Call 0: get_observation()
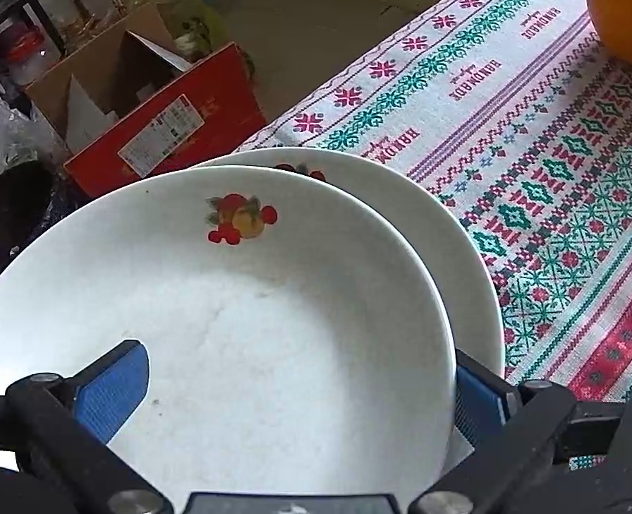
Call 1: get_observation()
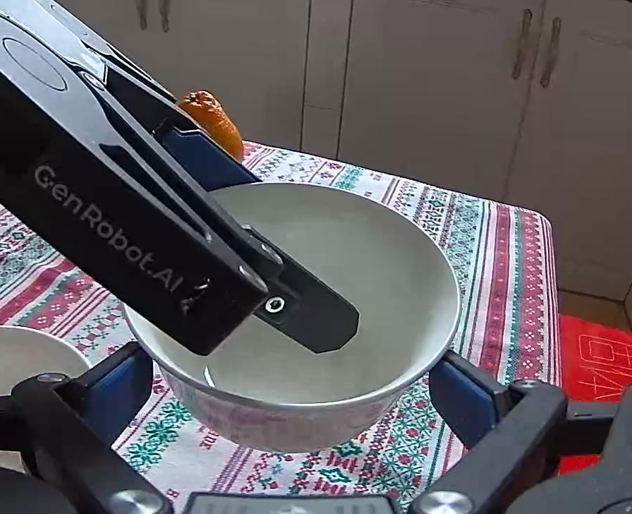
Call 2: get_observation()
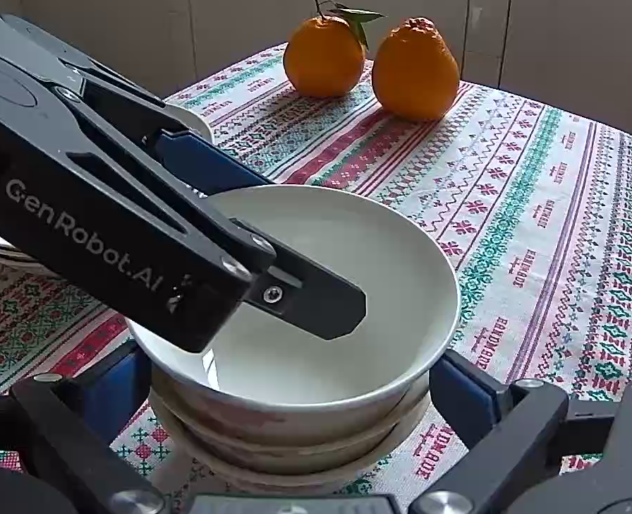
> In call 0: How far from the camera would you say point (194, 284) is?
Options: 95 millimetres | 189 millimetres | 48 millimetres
189 millimetres
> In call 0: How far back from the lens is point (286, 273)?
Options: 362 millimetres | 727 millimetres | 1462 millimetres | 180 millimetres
180 millimetres
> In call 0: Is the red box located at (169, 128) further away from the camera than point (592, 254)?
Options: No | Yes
Yes
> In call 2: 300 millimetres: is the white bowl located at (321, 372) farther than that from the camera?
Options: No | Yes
No
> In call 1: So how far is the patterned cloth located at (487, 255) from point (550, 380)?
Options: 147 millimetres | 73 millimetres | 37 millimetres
147 millimetres
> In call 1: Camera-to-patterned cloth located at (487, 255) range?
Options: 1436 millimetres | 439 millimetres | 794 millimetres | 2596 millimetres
439 millimetres
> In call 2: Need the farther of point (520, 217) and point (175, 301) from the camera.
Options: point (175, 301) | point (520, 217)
point (520, 217)
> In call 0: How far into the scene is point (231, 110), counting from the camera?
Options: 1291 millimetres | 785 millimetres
785 millimetres
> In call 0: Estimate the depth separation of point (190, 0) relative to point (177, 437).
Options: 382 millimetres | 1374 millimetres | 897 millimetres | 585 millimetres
897 millimetres
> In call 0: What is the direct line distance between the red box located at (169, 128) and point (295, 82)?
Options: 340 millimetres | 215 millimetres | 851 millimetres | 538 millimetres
538 millimetres
